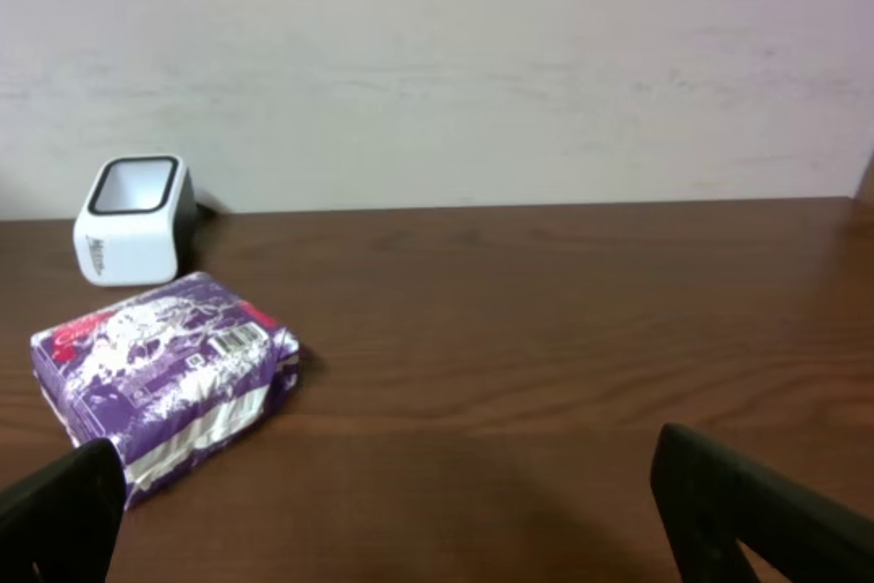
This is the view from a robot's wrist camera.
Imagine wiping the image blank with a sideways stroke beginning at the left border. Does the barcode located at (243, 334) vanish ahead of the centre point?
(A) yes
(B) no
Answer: A
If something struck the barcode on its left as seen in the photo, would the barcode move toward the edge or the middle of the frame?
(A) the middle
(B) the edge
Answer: A
